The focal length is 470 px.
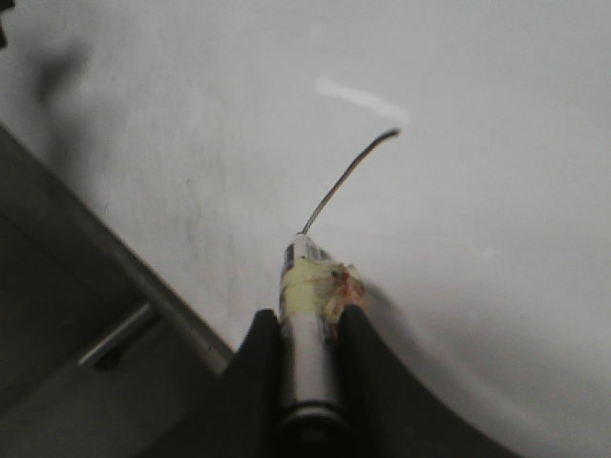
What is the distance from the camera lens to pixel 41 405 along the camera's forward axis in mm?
1347

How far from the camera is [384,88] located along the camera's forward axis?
18.2cm

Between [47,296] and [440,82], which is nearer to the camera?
[440,82]

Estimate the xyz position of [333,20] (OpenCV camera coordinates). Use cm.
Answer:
(1.0, -8.3, 19.6)

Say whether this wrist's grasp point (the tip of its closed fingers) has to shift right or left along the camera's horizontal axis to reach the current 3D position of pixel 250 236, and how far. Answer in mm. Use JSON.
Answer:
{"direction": "left", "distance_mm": 31}

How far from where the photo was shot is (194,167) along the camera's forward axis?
27.1 cm

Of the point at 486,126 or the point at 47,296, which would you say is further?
the point at 47,296

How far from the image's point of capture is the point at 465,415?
0.171 m

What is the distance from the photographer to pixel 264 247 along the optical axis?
0.235m

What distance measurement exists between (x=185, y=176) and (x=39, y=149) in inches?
9.39

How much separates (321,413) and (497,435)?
0.365ft

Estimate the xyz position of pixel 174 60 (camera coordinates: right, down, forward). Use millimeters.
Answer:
(-80, -94, 278)

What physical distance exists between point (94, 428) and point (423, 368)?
1345 mm

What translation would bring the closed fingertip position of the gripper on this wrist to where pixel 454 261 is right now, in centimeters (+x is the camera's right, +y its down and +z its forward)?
(5.1, -1.7, 5.0)

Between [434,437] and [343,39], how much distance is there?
0.166 m

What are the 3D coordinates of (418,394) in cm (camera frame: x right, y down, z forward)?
(1.8, 2.9, 7.7)

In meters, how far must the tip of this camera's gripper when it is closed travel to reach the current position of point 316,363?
0.023

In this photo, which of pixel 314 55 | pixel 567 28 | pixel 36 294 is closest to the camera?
pixel 567 28

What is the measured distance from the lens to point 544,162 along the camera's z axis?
145 mm

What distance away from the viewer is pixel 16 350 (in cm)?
127.6

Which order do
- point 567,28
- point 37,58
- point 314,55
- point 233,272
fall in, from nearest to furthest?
1. point 567,28
2. point 314,55
3. point 233,272
4. point 37,58

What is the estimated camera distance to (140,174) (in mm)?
314

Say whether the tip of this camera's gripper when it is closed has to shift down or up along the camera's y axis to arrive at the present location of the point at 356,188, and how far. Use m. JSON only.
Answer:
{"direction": "up", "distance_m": 0.045}

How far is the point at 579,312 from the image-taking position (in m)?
0.141

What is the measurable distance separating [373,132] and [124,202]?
215 mm

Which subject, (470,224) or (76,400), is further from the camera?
(76,400)

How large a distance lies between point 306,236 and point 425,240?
60 millimetres
